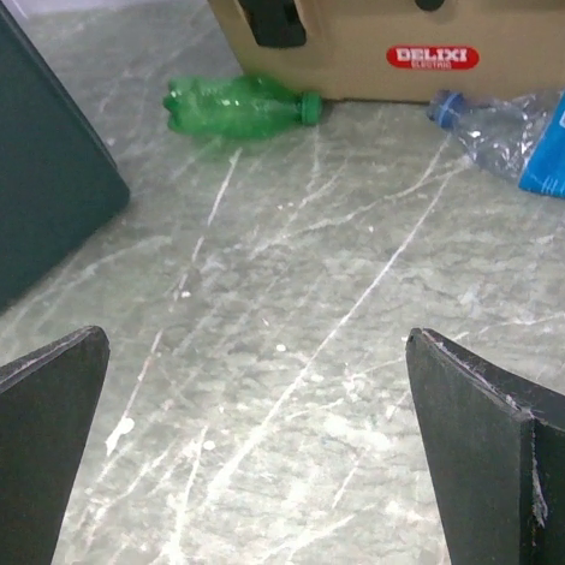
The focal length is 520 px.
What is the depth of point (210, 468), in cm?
39.5
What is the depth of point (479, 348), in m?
0.381
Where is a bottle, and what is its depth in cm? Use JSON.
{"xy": [243, 107], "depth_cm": 52.7}
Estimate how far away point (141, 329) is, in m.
0.478
